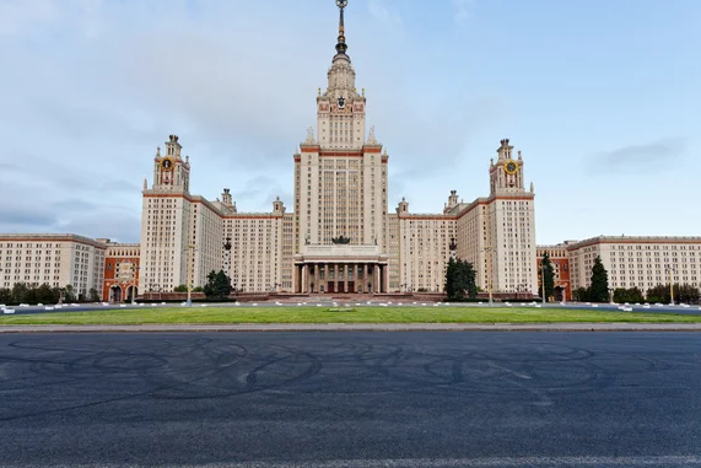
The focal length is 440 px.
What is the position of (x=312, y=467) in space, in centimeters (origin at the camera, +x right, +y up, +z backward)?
(-45, -273, -515)

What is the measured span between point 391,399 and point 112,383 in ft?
20.1

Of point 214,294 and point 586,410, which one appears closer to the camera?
point 586,410

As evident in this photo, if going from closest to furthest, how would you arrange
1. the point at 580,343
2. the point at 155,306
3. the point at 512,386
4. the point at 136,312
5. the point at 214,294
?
the point at 512,386, the point at 580,343, the point at 136,312, the point at 155,306, the point at 214,294

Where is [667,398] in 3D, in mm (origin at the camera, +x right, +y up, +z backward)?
(6006, -3133, -8460)

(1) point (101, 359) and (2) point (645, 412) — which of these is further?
(1) point (101, 359)

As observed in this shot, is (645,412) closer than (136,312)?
Yes

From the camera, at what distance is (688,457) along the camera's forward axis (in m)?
5.50

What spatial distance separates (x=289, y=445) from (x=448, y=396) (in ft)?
12.7

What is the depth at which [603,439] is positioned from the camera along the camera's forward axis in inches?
243

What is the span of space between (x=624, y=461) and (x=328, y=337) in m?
14.3

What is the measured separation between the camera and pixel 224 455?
18.1 feet

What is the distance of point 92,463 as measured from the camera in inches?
206

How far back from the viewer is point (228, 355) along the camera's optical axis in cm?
1369

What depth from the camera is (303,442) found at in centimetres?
597

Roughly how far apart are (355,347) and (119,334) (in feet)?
39.1

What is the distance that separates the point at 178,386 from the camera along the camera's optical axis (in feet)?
30.9

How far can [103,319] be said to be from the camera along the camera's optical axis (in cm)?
2713

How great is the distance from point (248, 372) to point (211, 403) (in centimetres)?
292

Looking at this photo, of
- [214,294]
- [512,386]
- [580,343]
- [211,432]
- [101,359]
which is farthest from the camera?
[214,294]

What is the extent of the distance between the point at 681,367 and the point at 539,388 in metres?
5.32

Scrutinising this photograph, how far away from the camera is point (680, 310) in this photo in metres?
48.6

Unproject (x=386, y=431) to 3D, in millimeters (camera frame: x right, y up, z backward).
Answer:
(517, -2887, -6440)
